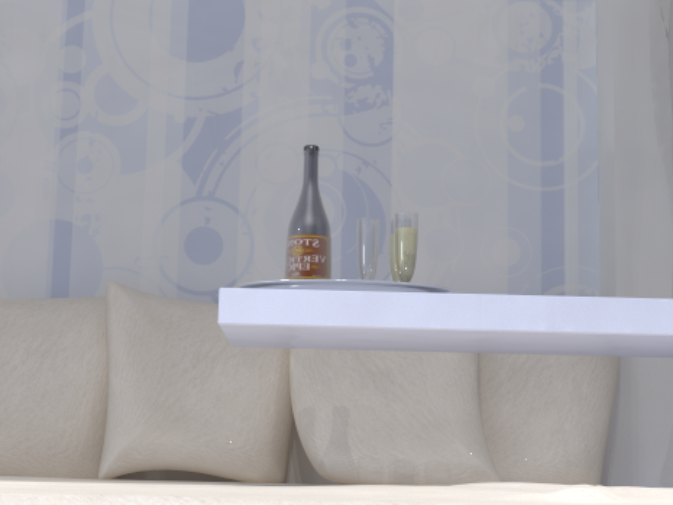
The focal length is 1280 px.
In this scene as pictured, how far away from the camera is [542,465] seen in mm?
3275

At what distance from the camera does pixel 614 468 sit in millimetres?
3444

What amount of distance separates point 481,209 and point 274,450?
38.6 inches

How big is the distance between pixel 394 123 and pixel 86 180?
92 centimetres

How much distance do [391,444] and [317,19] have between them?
4.49 feet

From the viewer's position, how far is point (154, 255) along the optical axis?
371 cm

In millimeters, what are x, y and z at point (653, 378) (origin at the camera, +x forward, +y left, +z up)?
(3487, -857, -341)

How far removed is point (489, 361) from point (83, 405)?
107 cm

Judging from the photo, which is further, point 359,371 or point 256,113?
point 256,113

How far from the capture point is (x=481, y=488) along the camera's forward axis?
79.7 inches

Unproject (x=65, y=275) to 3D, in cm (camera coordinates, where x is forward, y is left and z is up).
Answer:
(370, 78, -7)

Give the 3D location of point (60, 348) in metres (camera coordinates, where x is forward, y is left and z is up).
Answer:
(3.33, 0.72, -0.25)

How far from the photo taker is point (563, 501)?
64.7 inches

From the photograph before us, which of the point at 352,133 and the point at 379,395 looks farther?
the point at 352,133

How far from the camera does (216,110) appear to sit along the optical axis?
379cm

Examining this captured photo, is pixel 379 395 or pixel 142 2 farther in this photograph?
pixel 142 2

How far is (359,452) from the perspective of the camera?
314 cm

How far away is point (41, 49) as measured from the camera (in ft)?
12.5

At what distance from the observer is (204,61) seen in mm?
3817

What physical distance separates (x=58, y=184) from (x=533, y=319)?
1.90m

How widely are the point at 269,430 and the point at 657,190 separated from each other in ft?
4.15
